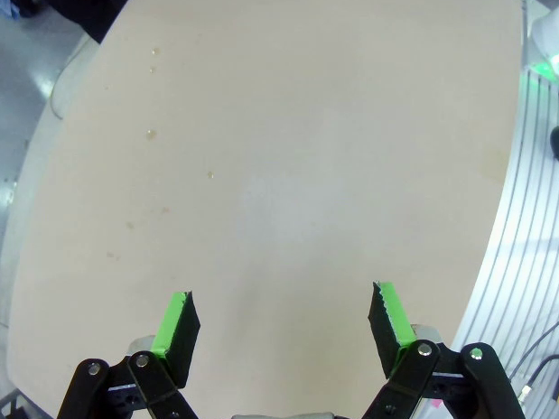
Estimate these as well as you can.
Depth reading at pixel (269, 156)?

37 cm

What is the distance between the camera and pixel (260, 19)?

39 cm

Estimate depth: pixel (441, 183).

35 cm

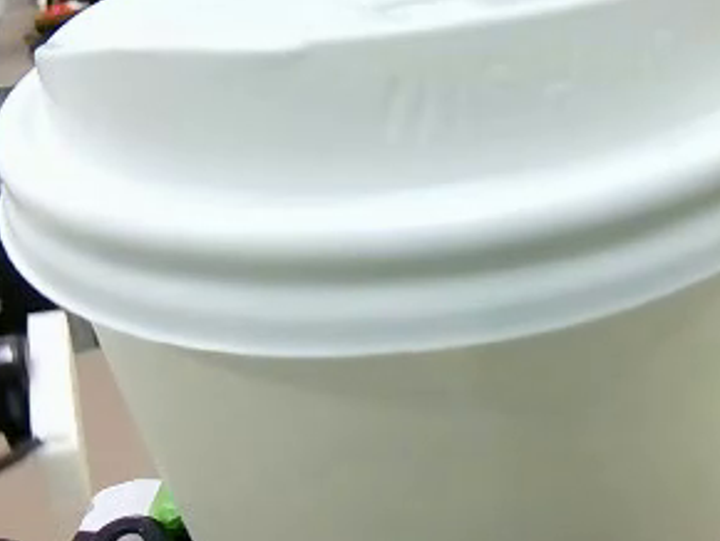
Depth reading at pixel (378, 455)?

8 cm

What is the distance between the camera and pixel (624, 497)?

8 cm

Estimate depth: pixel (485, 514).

8 cm

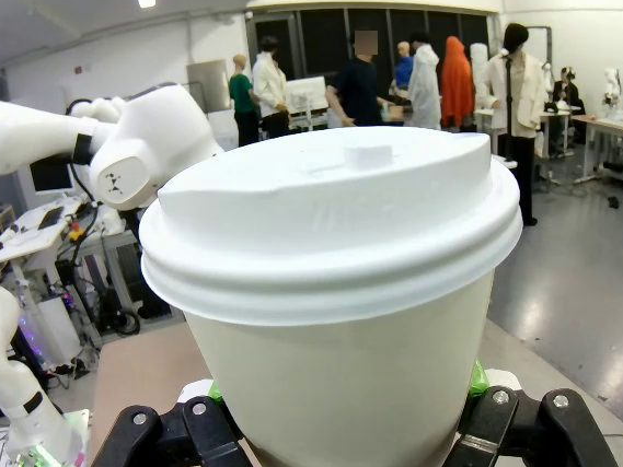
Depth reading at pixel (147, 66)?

545 cm

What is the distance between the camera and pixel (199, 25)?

551 cm

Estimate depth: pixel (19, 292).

196 cm

